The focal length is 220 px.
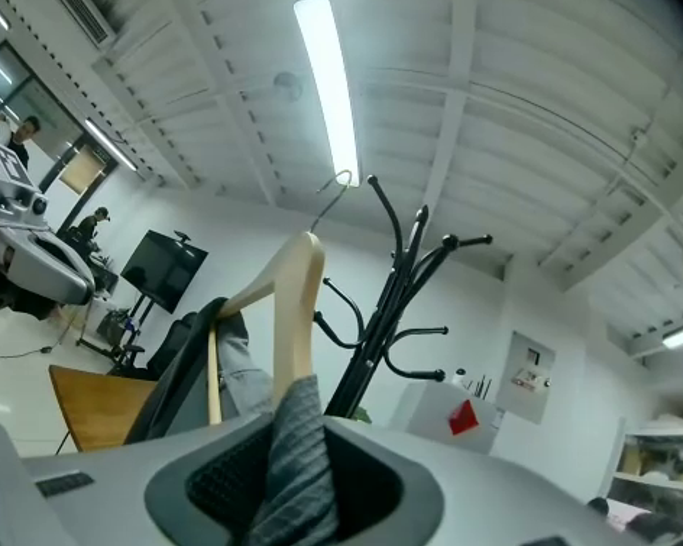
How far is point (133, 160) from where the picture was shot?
9.148 ft

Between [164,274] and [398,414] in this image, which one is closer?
[398,414]

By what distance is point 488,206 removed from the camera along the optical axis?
163.4 cm

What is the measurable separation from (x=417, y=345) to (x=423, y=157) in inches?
56.03

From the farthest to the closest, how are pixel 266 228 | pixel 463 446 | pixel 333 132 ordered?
pixel 266 228 → pixel 333 132 → pixel 463 446

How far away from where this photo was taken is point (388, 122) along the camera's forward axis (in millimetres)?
1430

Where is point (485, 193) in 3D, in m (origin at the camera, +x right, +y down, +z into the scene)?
(1.110, -0.618, 1.560)

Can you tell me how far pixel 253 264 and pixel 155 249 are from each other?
1249 mm

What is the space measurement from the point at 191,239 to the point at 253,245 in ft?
3.25

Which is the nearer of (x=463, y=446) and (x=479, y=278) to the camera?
(x=463, y=446)

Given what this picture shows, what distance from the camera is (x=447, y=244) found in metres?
0.27

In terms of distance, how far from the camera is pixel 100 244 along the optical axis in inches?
98.85

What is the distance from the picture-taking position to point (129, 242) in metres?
2.59

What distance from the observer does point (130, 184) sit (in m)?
3.00

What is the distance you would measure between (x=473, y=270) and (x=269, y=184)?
2264 mm

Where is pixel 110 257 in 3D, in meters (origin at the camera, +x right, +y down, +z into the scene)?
(-3.921, -0.427, 2.507)

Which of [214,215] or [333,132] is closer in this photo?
[333,132]

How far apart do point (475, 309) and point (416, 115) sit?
1.55 metres

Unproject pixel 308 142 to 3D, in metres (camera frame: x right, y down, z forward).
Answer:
(-0.250, -1.172, 1.826)

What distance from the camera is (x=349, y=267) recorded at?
2.06 m

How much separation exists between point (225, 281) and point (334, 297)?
1.17 m

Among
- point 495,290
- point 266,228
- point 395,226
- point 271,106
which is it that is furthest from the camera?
point 266,228

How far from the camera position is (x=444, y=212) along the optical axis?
1890 millimetres
